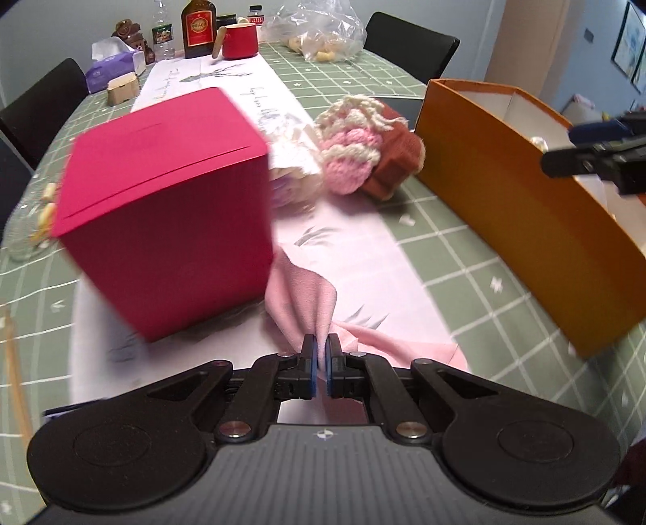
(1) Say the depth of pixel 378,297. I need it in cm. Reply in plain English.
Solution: Relative to the camera, pixel 378,297 sits at a depth of 22.4 centimeters.
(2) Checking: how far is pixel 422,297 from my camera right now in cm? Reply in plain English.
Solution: Pixel 422,297 lies at roughly 22.8 centimeters from the camera.
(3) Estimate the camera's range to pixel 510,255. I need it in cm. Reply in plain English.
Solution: The z-distance from the camera to pixel 510,255 is 24.9 centimeters.
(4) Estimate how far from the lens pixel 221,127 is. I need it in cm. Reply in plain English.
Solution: The depth of pixel 221,127 is 14.1 centimeters.
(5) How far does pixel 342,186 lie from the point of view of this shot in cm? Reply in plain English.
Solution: The range from the camera to pixel 342,186 is 25.9 centimeters.
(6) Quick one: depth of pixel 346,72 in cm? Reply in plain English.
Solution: The depth at pixel 346,72 is 54.3 centimeters.
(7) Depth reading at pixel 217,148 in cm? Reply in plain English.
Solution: Relative to the camera, pixel 217,148 sits at a depth of 12.9 centimeters.
